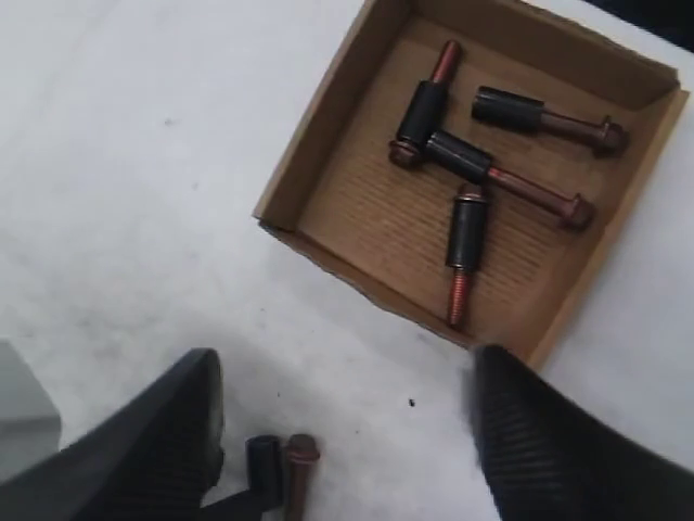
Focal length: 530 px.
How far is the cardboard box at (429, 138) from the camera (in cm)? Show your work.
Physical span ≈ 16.0 cm
Endpoints: (320, 83), (618, 234)
Span in pixels = √((618 − 320)² + (234 − 83)²) = 334 px
Distance = focal length × physical span / span in pixels = 530 × 16.0 / 334 = 25.4 cm
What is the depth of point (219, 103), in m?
0.33
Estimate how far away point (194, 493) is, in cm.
10.0
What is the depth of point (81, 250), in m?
0.33
